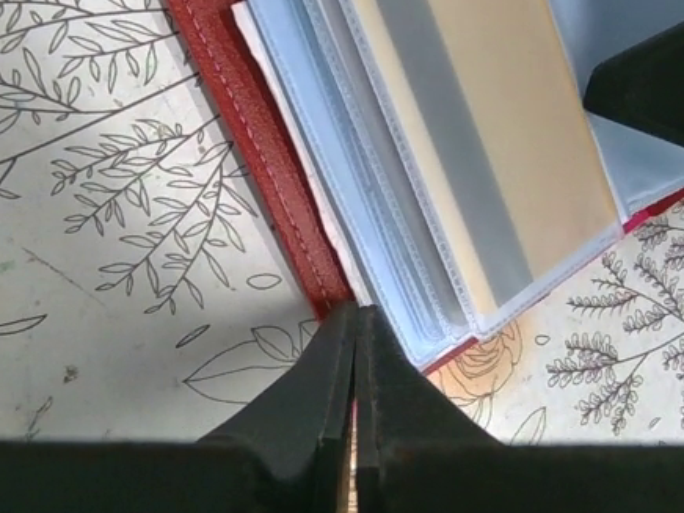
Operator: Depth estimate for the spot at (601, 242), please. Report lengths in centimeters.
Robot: Approximately 16.7 centimeters.
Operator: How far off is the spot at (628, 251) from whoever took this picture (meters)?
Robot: About 0.190 meters from the camera.
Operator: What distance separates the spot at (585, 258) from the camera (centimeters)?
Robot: Approximately 16.4 centimeters.
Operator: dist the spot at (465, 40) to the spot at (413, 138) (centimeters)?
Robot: Best guess: 2.7 centimeters.
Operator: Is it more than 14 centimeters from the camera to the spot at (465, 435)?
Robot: nope
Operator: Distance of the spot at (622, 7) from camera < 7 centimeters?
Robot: nope
